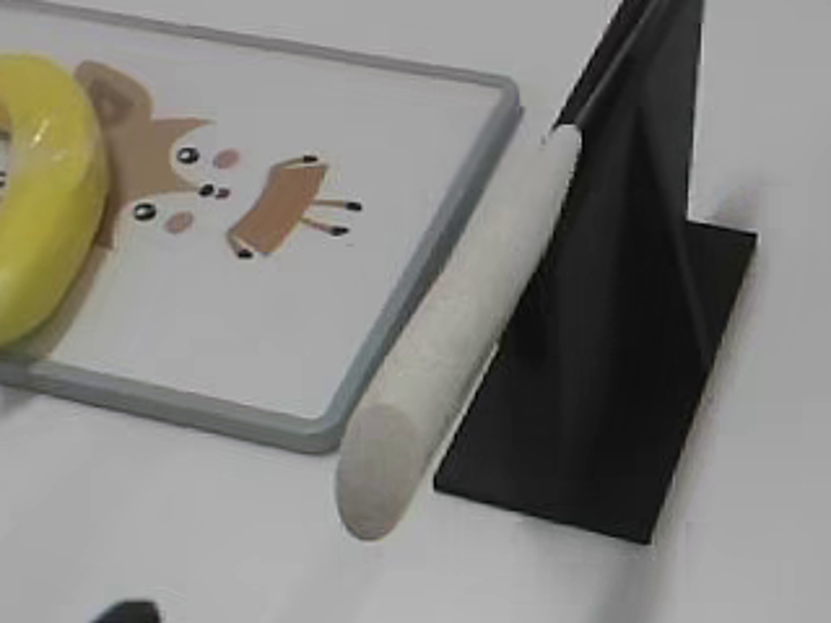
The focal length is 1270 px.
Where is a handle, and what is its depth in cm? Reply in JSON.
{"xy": [401, 421], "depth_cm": 27.1}
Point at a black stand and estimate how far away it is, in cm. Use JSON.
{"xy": [580, 416], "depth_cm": 41.0}
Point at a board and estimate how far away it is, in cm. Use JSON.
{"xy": [297, 183], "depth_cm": 53.4}
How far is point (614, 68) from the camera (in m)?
0.371
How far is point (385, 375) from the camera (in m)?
0.278
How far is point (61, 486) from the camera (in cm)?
44.5
